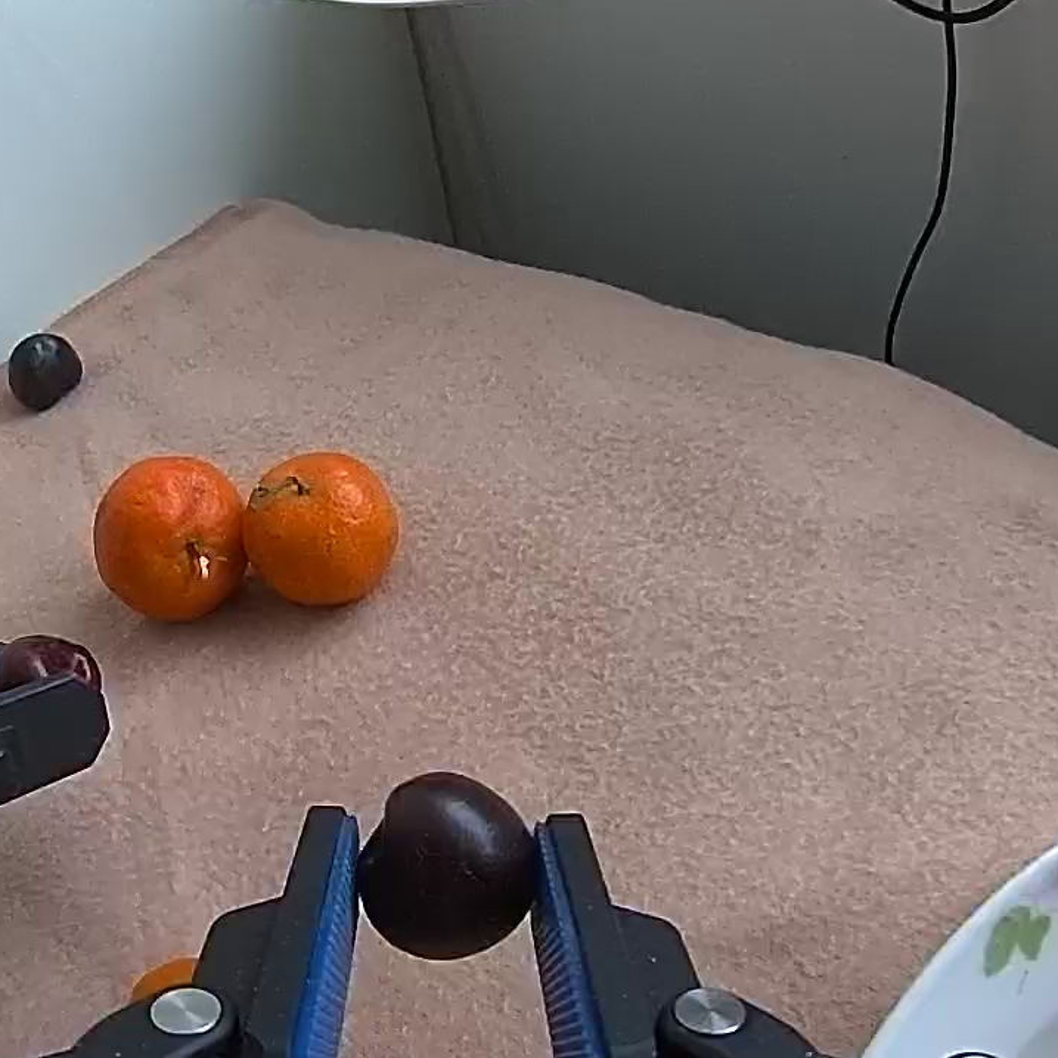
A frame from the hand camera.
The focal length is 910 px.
[request] Swinging the camera to the left, is the peach cloth near (834, 645) lost from view earlier or later than the middle of the current shot?
[reply] earlier
[request] If the small orange fruit near (325, 526) were pushed to the right in the image, would it end up nearer the photo's centre?
[reply] yes
